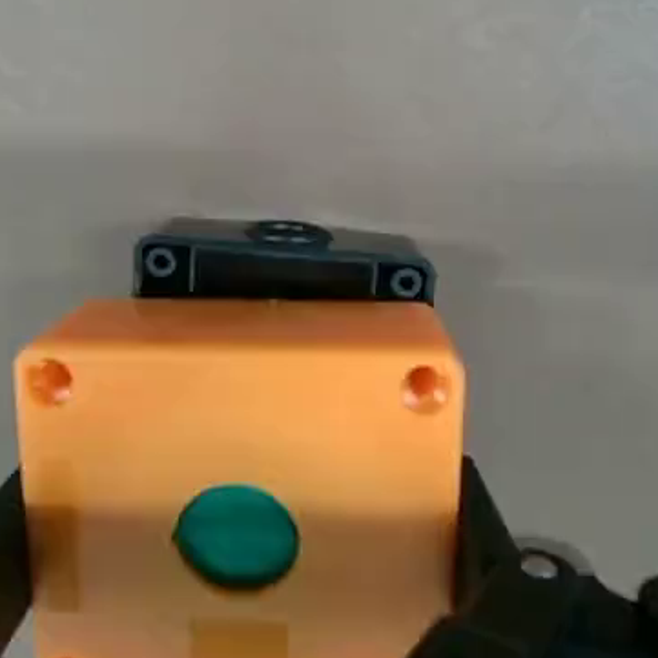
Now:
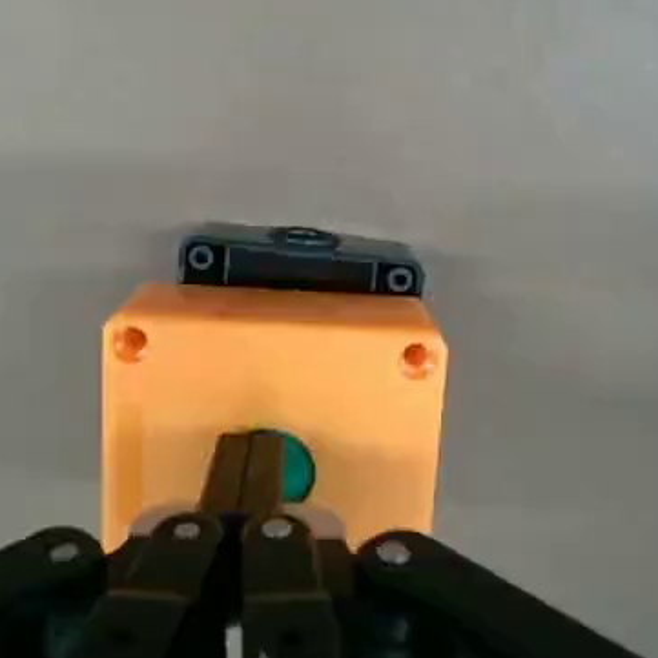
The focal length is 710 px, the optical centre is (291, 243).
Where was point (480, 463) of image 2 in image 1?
[502, 487]
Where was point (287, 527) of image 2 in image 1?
on the gripper
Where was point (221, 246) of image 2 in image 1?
[185, 248]
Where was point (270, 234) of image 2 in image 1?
[248, 230]
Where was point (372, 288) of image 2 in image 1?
[373, 294]
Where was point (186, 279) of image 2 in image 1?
[143, 289]
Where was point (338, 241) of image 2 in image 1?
[329, 237]
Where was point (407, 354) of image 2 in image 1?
[411, 381]
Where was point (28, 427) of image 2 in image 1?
out of view
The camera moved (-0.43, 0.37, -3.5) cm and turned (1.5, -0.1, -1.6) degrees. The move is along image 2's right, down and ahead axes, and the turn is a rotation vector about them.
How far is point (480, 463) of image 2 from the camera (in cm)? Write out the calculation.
In image 1: (502, 487)
Lens distortion: small
With the camera's turn undone = (502, 487) rotated by (-1.5, 0.1, 1.6) degrees = (498, 514)
Parallax in y = 514 − 463 = 51 px
Pixels from centre = 514 − 243 = 271 px
Depth = (focal length × move down − pixels from centre × move ahead) ÷ parallax = (710 × 0.37 − 271 × (-3.5)) ÷ 51 = (262.7 − (-948.5)) ÷ 51 = 1211.2 ÷ 51 = 23.7 cm
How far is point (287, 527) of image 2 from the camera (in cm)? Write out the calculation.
In image 1: it moves with the camera, so can't triangulate
Estimated depth ≈ 10.8 cm
